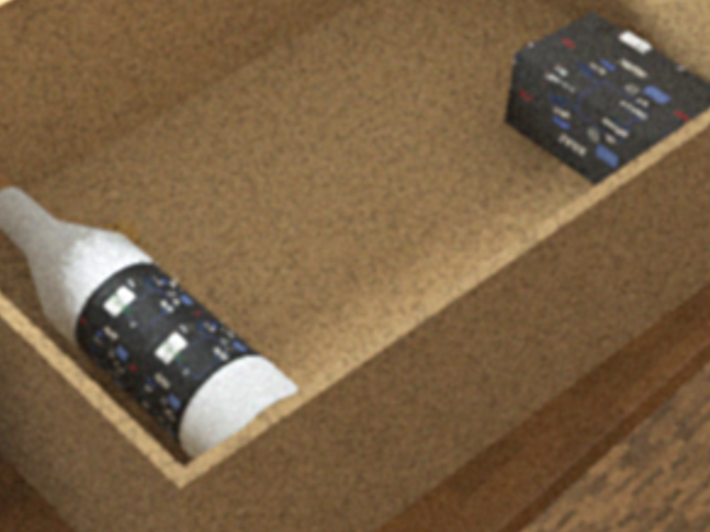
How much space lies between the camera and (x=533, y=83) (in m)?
1.255

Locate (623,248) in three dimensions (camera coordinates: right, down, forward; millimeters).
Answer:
(166, -10, 1072)

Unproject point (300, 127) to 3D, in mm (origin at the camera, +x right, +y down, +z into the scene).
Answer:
(-42, -105, 1305)

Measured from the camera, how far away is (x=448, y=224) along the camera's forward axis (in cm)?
123.4

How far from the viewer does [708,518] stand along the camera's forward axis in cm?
213.6

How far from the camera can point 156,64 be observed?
127.9 centimetres

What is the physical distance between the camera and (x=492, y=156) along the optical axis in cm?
128.3

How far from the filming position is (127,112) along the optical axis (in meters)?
1.286

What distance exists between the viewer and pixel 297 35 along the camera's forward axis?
1378 millimetres

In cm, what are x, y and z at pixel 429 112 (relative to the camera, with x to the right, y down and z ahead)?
(5.6, -11.6, 131.7)

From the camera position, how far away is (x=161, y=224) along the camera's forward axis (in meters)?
1.232

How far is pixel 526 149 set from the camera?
4.228 feet
